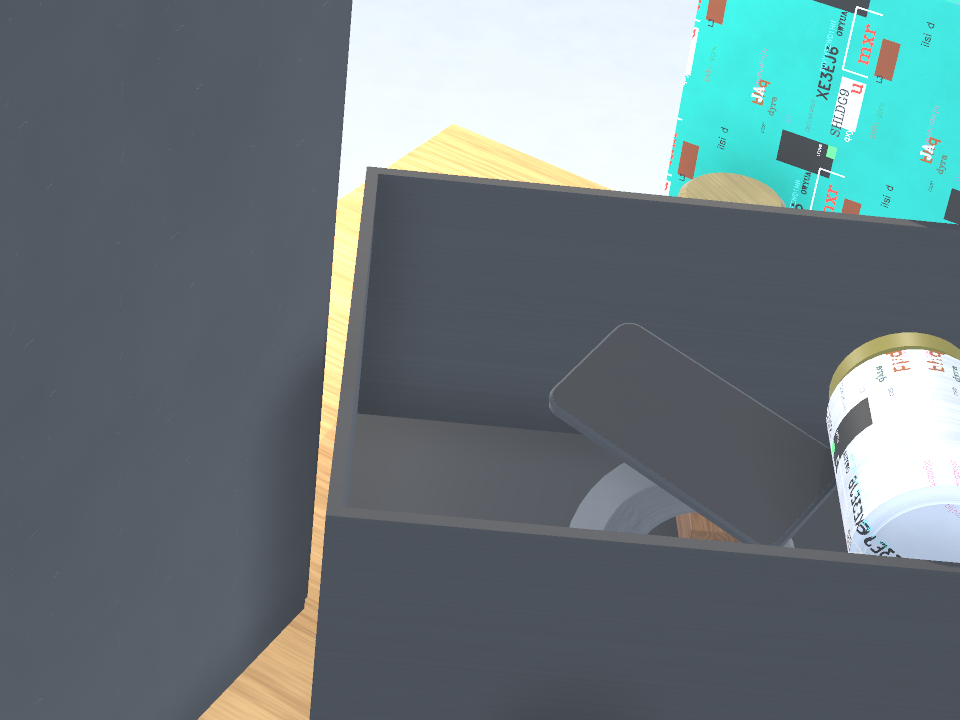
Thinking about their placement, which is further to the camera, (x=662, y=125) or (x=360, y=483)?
(x=662, y=125)

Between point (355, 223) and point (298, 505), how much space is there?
0.405m

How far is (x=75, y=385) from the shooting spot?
32.89 inches

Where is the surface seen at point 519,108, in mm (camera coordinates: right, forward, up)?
(65, 3522, 416)

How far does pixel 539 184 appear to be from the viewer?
1.182m

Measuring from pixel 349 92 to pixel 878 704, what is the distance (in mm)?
2611

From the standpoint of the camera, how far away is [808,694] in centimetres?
99.4

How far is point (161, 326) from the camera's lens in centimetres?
88.0

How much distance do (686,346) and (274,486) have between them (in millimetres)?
304

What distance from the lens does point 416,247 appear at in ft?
3.942

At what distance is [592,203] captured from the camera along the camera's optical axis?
3.880 feet

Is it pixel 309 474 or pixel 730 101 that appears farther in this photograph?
pixel 730 101

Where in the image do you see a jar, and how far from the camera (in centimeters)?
(898,447), 99.0 centimeters

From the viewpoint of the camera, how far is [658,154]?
3446 mm

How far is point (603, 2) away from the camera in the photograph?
387.4 centimetres

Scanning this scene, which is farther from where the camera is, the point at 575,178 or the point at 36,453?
the point at 575,178

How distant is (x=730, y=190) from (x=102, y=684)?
0.530 meters

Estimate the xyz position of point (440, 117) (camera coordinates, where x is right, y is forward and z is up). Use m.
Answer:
(-0.064, 3.470, 0.395)
